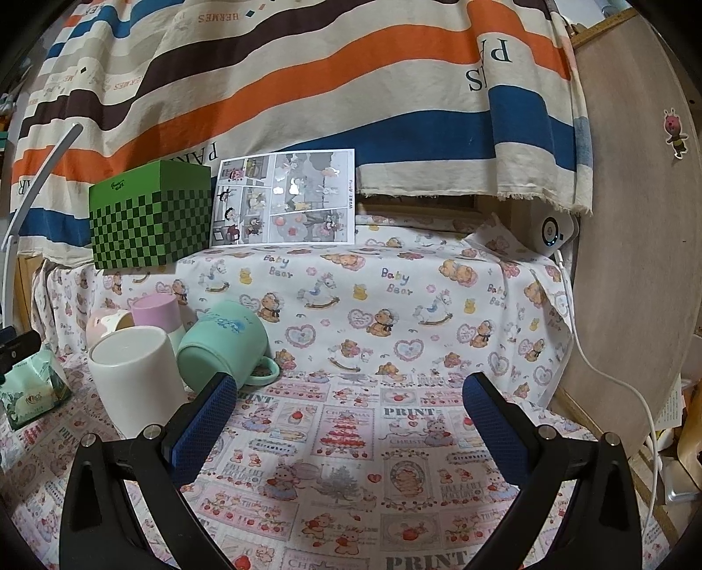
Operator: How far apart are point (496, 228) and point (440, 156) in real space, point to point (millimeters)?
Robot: around 159 mm
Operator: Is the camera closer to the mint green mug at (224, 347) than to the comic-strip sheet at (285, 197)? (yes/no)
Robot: yes
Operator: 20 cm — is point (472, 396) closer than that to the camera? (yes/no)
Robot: yes
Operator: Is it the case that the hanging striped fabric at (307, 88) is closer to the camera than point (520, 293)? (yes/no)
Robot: no
